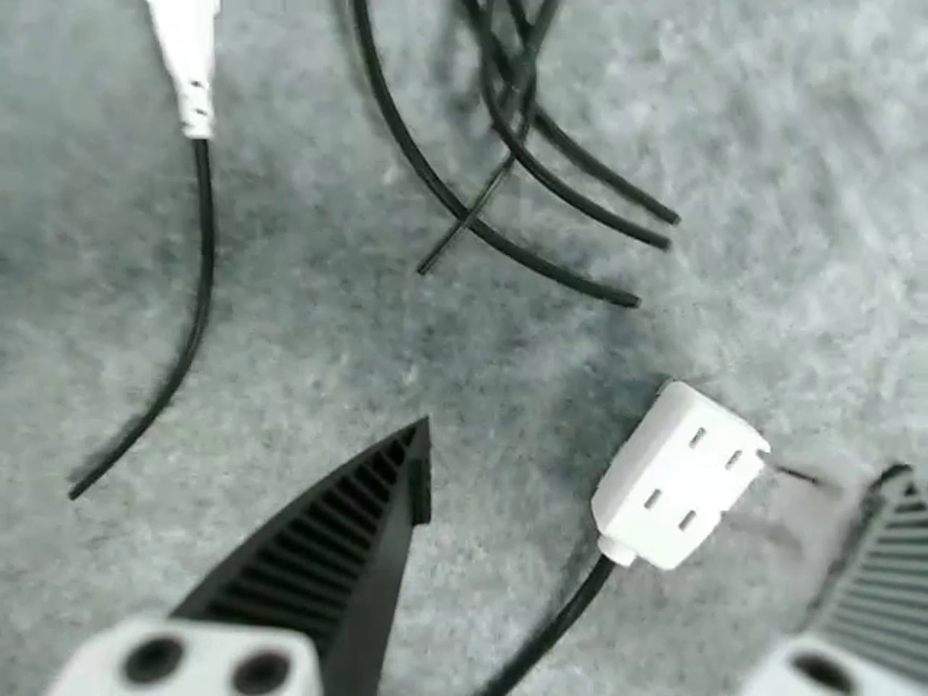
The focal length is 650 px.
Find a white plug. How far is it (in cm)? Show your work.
Pixel: (688, 463)
Edges: (617, 563), (726, 409)
Size in pixels = sqrt((726 - 617)^2 + (563 - 409)^2) = 189 px
True size: about 5.7 cm
Distance from the camera = focal length * true size / size in pixels = 650 * 5.7 / 189 = 19.6 cm
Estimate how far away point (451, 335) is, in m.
0.197
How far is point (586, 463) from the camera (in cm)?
20.4
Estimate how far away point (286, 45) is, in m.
0.185
